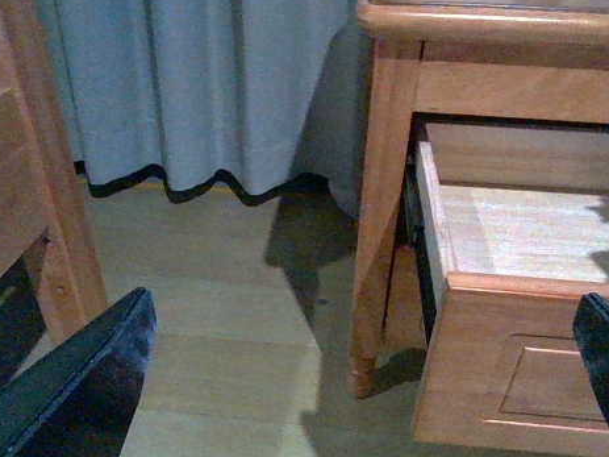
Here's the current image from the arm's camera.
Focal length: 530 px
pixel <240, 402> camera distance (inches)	26.5
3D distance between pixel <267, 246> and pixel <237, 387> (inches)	12.0
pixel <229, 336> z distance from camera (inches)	30.0
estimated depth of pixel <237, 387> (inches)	27.2
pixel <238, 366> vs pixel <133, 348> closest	pixel <133, 348>
